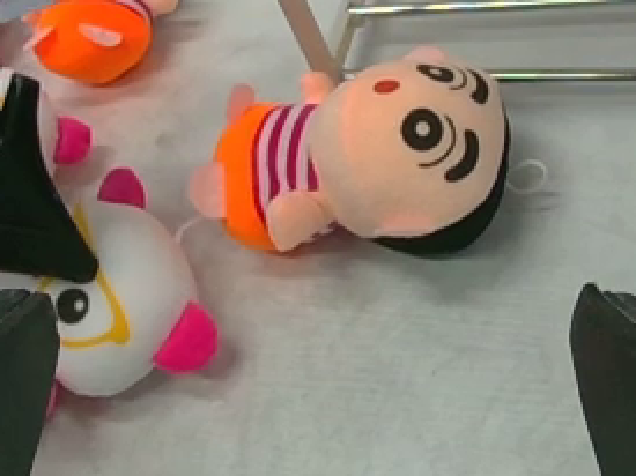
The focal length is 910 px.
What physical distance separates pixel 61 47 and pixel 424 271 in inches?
12.37

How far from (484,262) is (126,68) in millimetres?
316

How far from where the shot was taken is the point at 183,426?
1.680ft

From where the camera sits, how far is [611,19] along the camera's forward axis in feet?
1.854

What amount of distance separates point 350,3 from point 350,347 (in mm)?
241

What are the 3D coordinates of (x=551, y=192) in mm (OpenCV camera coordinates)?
(131, -26, 513)

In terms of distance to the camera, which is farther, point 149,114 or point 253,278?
point 149,114

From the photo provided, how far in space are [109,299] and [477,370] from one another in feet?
0.648

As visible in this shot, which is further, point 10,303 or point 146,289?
point 146,289

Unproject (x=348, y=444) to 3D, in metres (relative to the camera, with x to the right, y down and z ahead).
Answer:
(0.015, 0.105, 0.474)

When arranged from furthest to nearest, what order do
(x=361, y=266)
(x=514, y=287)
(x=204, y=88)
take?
(x=204, y=88), (x=361, y=266), (x=514, y=287)

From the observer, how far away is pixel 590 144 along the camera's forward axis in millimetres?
521

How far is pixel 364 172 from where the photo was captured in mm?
459

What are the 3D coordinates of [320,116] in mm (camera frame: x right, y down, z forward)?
(1, -66, 490)

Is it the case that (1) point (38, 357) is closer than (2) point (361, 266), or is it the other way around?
(1) point (38, 357)

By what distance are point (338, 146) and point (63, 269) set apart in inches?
6.26

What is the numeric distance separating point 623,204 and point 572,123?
6.5 centimetres

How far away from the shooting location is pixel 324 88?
1.757 ft

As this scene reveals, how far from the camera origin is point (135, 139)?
65.1cm

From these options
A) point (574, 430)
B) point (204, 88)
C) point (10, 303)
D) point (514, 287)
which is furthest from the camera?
point (204, 88)

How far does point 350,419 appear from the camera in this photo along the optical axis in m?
0.481

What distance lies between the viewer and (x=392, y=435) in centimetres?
46.9

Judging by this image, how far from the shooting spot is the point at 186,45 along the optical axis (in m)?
0.688
